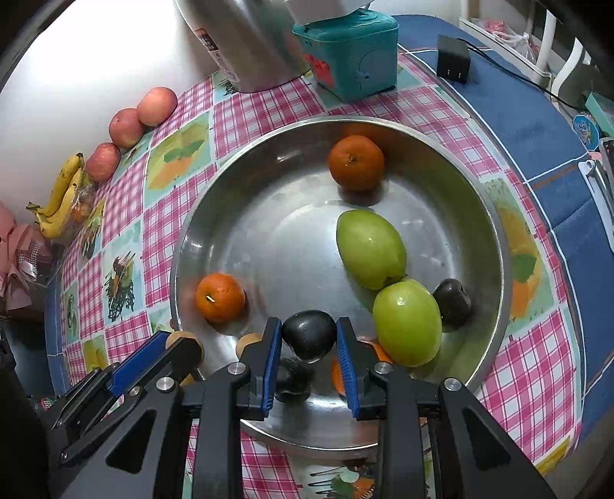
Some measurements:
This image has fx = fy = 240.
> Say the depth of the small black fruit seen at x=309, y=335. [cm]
11.3 centimetres
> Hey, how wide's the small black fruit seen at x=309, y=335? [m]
0.026 metres
